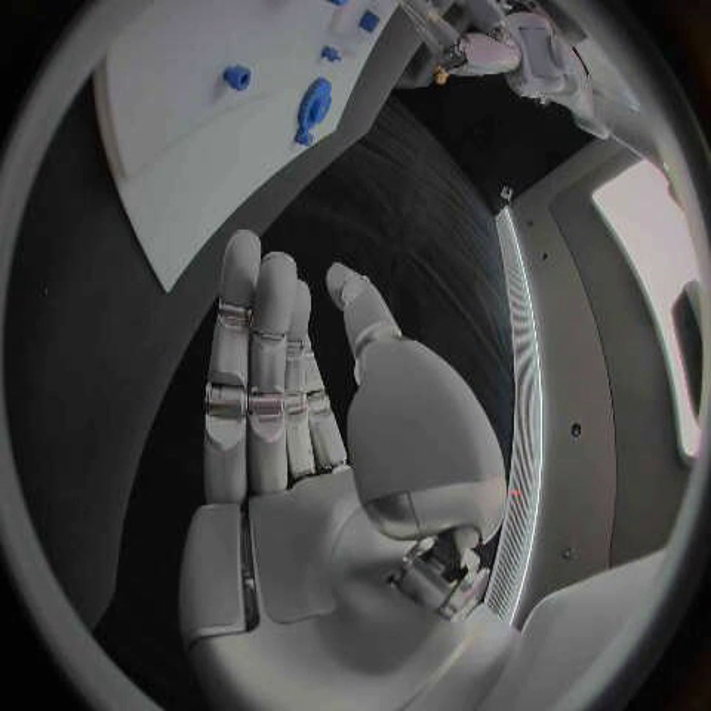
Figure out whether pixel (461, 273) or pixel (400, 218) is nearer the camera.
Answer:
Pixel (400, 218).
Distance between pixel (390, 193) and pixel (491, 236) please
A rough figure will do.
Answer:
152 cm.
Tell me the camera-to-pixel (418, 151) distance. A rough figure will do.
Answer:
135 cm.
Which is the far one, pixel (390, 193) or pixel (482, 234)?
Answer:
Pixel (482, 234).
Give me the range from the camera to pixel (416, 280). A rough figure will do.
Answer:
97 cm.
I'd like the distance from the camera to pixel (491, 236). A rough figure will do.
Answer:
174 cm.
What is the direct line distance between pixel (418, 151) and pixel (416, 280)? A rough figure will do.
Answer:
120 cm.
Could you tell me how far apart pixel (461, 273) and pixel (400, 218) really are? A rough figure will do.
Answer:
54 cm.
